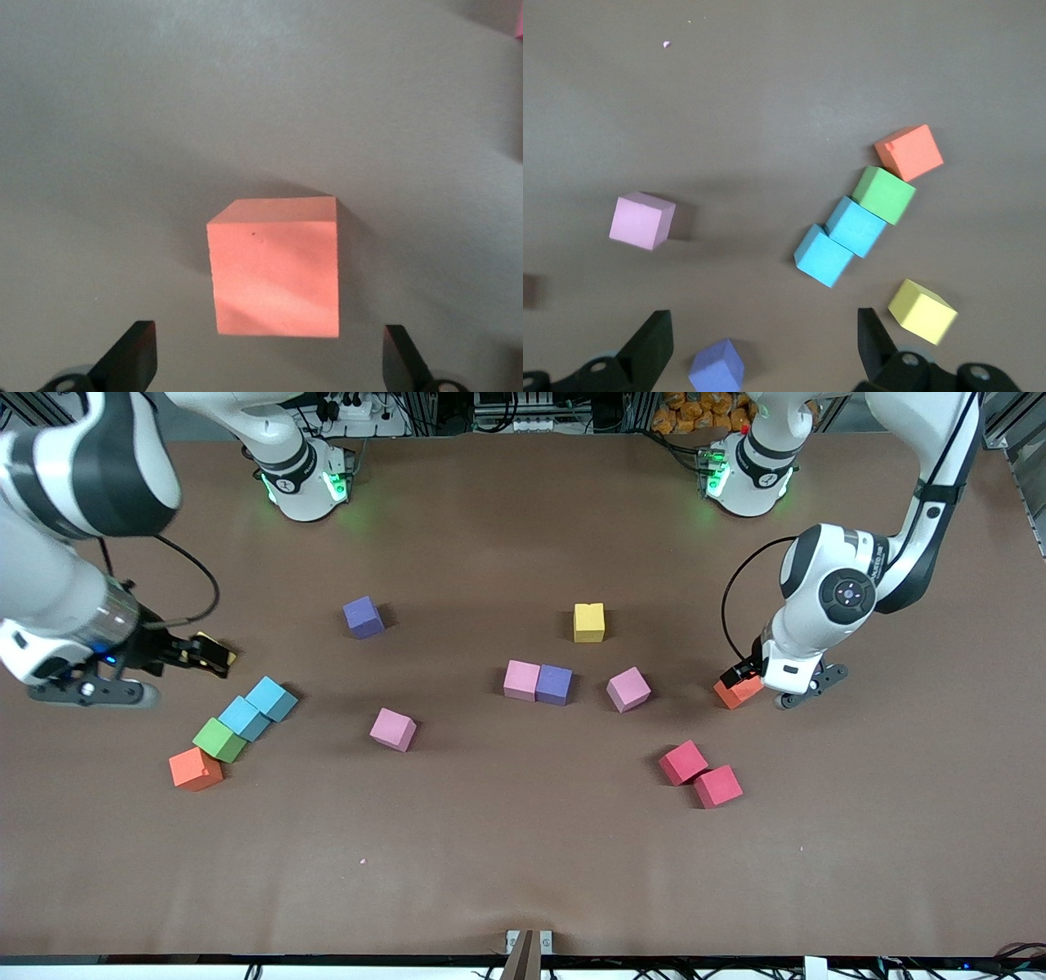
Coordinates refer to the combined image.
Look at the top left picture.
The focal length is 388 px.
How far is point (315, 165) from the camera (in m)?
0.233
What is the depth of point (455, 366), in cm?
25.3
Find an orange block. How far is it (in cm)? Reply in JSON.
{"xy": [273, 277], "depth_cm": 18.6}
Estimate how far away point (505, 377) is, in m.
0.251
